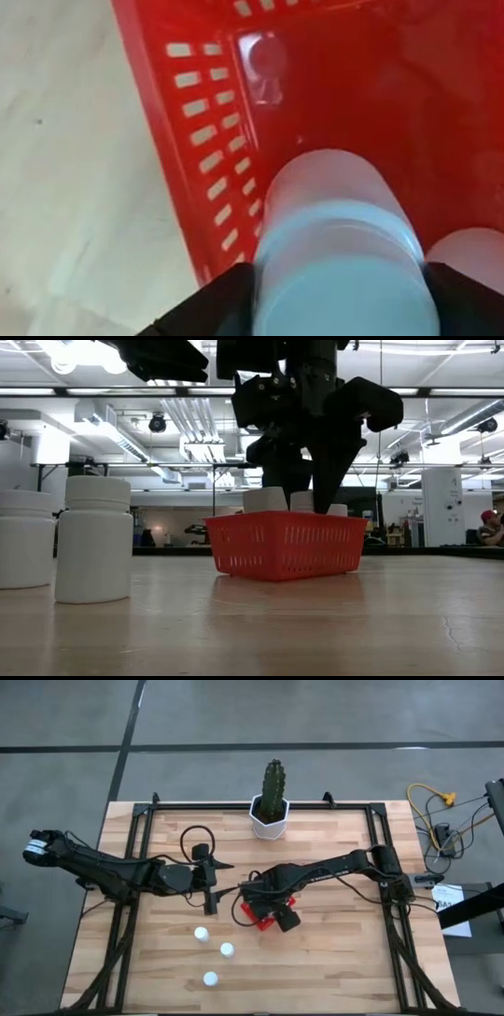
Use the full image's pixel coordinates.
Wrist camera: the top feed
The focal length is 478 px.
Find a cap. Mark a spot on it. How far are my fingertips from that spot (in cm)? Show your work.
Where the fingertips would meet: pixel (347, 290), depth ≈ 10.9 cm
Cap: pixel (276, 277), depth ≈ 9.3 cm
Ahead = object depth − fingertip depth = 9.3 − 10.9 = -1.6 cm
Right of the fingertips ≈ -1.5 cm
Down from the fingertips ≈ -0.5 cm
Straight-line distance = √(ahead² + right² + down²) = √((-1.6)² + (-1.5)² + (-0.5)²) = 2.2 cm
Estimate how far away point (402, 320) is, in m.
0.091
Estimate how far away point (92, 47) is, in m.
0.152
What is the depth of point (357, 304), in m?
0.090
